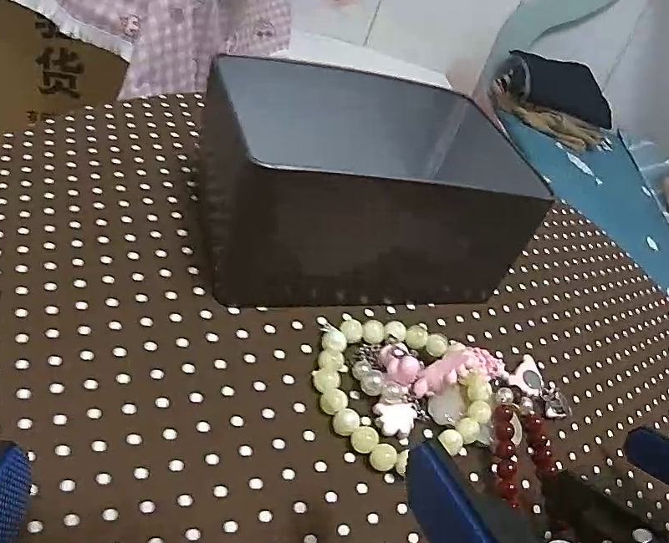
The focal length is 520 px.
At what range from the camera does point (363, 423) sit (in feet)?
0.611

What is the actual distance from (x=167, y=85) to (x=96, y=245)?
0.637 meters

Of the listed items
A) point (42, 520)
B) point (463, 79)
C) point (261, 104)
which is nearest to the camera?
point (42, 520)

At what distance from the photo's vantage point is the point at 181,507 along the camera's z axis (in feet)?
0.466

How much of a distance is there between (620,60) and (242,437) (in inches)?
70.83

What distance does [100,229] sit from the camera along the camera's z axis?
21.2 centimetres

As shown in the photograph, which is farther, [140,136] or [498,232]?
[140,136]

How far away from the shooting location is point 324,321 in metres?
0.216

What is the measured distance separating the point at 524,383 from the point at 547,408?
0.054 feet

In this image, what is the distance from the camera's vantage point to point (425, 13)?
143.3 centimetres

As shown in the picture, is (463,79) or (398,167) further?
(463,79)

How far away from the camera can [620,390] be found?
254mm

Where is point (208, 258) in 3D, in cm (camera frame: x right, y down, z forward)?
(-5.4, -0.6, 22.0)

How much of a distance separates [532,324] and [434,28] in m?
1.441

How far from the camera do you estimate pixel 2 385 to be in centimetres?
14.6

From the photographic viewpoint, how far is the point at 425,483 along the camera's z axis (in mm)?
107

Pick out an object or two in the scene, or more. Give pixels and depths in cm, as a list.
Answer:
- box (354, 214): 18.6 cm

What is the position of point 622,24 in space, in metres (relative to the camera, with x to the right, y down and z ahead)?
(0.978, -0.793, 1.357)
